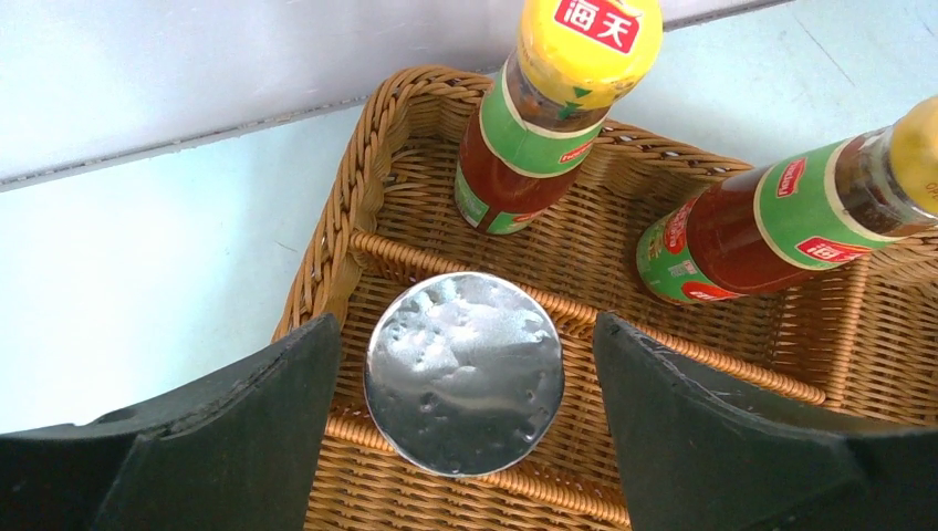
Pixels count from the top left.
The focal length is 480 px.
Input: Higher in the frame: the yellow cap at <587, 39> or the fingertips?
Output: In the frame, the yellow cap at <587, 39> appears higher than the fingertips.
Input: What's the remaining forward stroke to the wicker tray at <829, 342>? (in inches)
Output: Looks like 1.8in.
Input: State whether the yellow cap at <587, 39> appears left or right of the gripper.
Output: Right, that's it.
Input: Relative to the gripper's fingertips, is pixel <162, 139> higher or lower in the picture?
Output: Pixel <162, 139> is higher in the picture.
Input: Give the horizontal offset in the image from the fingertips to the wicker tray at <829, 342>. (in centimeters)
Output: About 19.0cm right.
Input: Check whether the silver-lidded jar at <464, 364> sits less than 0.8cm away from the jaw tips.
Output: no
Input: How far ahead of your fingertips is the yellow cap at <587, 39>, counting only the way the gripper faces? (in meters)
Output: About 0.027m along the axis.
